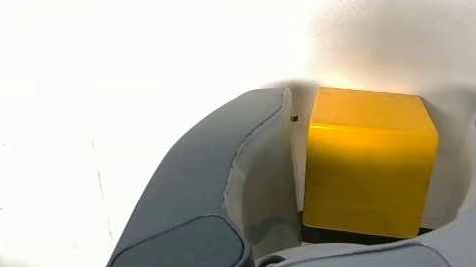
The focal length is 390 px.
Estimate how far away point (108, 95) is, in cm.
17.5
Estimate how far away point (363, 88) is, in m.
0.155
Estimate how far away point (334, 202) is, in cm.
12.4
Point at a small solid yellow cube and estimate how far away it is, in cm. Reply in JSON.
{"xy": [370, 162], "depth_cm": 11.8}
